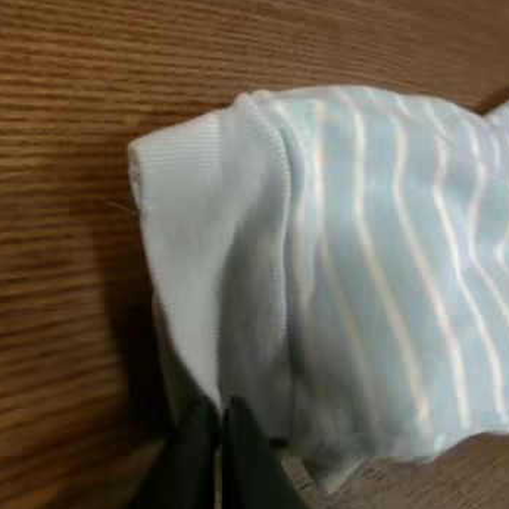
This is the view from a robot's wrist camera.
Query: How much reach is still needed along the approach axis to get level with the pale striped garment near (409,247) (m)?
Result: 0.022 metres
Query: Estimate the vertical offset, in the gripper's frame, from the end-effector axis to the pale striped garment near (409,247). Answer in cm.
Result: 2.7 centimetres up
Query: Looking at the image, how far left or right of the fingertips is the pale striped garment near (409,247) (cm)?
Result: 4.1 centimetres to the right
